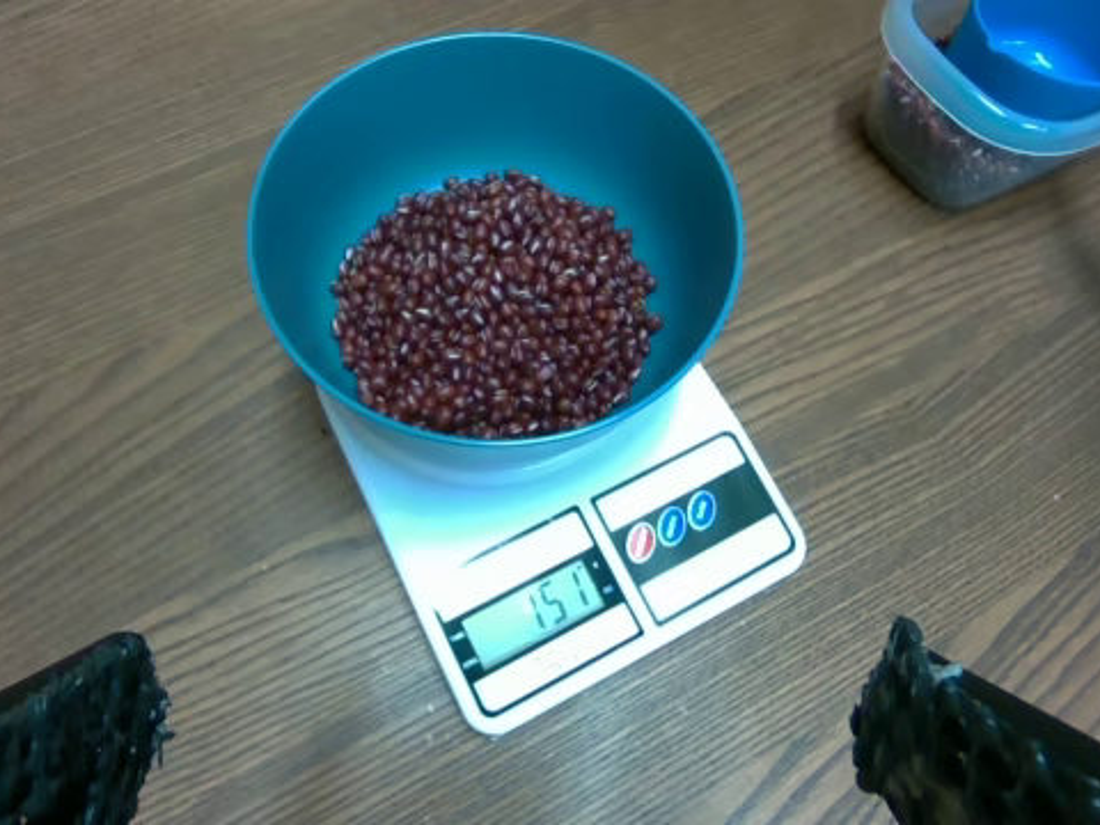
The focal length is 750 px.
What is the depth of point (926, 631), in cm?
30.5
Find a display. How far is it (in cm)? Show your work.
Location: (560, 599)
Endpoints: (472, 644), (591, 584)
Apparent span = √((591 − 472)² + (644 − 584)²) = 133 px
True span ≈ 5.1 cm
Depth = focal length × true span ÷ apparent span = 750 × 5.1 ÷ 133 = 28.8 cm
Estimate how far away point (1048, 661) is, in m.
0.302
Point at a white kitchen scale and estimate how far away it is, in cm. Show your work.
Location: (576, 558)
Endpoints: (397, 570), (730, 412)
Apparent span = √((730 − 397)² + (570 − 412)²) = 369 px
True span ≈ 15.2 cm
Depth = focal length × true span ÷ apparent span = 750 × 15.2 ÷ 369 = 30.9 cm
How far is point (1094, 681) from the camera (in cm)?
30.0
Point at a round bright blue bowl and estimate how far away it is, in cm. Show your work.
Location: (489, 101)
Endpoints: (336, 80), (655, 399)
Apparent span = √((655 − 336)² + (399 − 80)²) = 451 px
True span ≈ 16.6 cm
Depth = focal length × true span ÷ apparent span = 750 × 16.6 ÷ 451 = 27.6 cm
